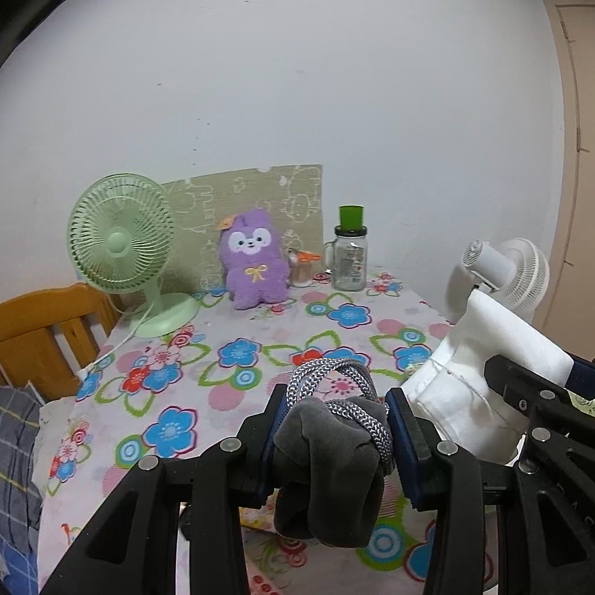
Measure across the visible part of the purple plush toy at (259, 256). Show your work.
Actual span ~ 13.1 cm
Endpoints: (222, 264), (282, 252)
Apparent span = sqrt((282 - 222)**2 + (264 - 252)**2) = 61 px
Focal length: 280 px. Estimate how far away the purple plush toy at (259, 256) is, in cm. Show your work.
Depth = focal length * actual span / apparent span = 280 * 13.1 / 61 = 60.1 cm
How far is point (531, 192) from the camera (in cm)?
81.8
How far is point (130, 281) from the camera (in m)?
0.395
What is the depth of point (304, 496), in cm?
7.9
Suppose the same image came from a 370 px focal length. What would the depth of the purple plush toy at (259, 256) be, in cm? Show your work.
Depth = focal length * actual span / apparent span = 370 * 13.1 / 61 = 79.5 cm
